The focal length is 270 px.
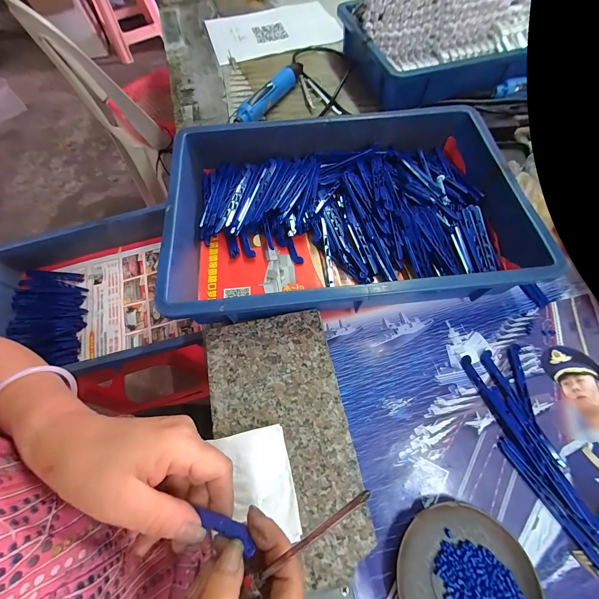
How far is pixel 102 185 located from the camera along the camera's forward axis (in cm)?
138.5

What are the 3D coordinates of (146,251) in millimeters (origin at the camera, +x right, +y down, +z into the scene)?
(-328, -102, 588)

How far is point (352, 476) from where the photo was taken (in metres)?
0.256

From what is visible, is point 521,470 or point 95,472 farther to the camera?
point 521,470

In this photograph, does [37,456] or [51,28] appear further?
[51,28]

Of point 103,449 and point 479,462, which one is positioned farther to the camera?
point 479,462

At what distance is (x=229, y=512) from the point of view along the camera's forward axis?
19.4 cm

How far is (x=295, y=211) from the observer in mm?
394

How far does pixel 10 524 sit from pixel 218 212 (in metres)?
0.347

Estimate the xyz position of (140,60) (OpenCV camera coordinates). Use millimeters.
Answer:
(-1099, -1646, 1896)

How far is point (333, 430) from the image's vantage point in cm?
27.3

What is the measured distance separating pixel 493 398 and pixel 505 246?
8.07 inches

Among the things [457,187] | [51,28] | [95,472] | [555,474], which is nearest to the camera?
[95,472]

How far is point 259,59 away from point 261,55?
15 millimetres

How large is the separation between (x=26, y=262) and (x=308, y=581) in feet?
2.385

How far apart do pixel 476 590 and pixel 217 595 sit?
0.224m

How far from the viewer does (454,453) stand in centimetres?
28.5

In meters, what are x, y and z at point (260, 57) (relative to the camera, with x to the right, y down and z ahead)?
(-0.088, -0.543, 0.616)

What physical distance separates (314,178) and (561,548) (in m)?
0.491

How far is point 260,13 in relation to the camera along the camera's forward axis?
708 millimetres

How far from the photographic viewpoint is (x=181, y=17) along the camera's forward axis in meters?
0.704

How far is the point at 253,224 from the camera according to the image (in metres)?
0.382

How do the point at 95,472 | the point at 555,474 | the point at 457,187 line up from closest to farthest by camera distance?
1. the point at 95,472
2. the point at 555,474
3. the point at 457,187
